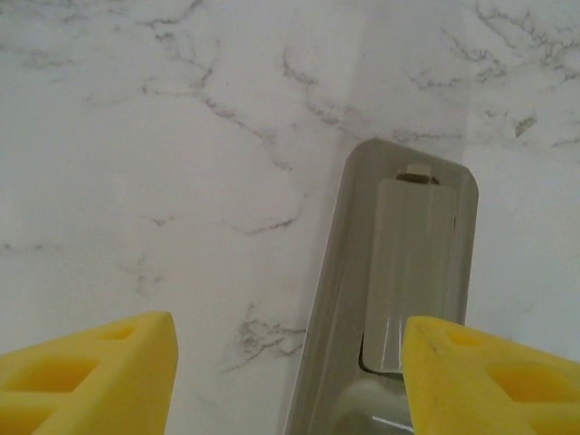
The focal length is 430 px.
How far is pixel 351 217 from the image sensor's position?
5.52 inches

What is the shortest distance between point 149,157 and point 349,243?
7.6 cm

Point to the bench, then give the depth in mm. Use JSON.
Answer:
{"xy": [102, 106], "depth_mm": 152}

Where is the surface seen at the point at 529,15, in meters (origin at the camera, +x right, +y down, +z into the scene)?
(0.116, -0.098, 0.204)

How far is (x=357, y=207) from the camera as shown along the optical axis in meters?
0.141

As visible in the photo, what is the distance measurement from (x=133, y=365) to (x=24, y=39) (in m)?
0.140

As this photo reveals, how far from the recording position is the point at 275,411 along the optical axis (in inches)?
5.38

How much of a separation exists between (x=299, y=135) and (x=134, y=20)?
0.259 ft

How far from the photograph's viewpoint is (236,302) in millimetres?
143

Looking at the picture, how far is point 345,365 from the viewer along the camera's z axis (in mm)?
123

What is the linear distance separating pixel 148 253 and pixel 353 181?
7.3 centimetres

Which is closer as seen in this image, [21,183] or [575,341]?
[21,183]

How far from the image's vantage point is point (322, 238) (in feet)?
0.508

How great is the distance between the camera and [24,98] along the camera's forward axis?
14.7 centimetres

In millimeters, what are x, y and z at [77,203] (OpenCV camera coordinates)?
(-71, -5, 141)

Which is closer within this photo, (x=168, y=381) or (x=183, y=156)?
(x=168, y=381)

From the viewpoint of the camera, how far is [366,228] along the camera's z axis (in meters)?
0.138
